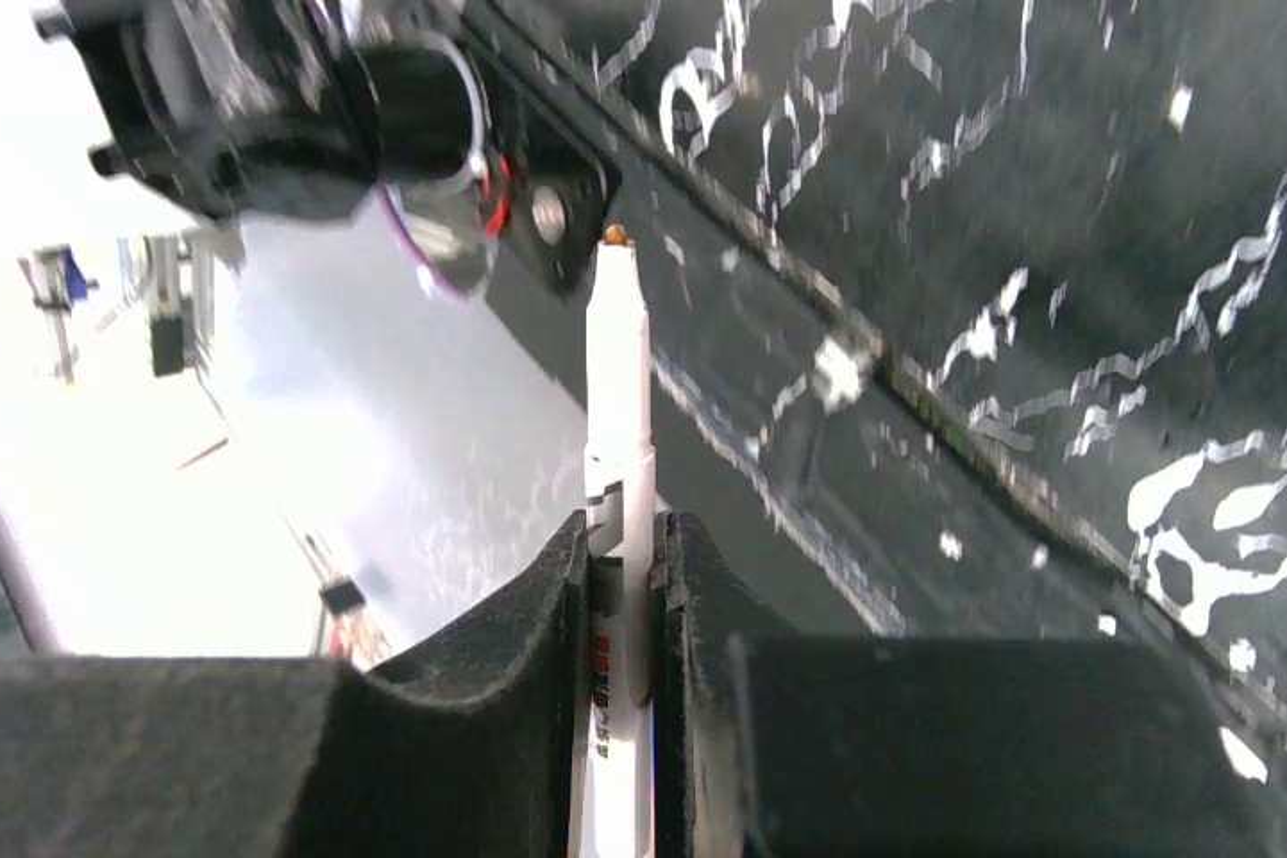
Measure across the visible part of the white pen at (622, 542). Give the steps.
Actual size ≈ 1.0 cm
Endpoints: (588, 542), (651, 542)
Size in the image = 651 - 588 = 63 px
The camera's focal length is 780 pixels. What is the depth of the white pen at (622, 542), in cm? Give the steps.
Depth = focal length × actual size / size in the image = 780 × 1.0 / 63 = 12.4 cm
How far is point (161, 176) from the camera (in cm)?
25.6
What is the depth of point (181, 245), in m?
0.74
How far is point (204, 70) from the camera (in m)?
0.25
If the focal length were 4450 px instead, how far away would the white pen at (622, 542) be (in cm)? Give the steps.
Depth = focal length × actual size / size in the image = 4450 × 1.0 / 63 = 70.6 cm
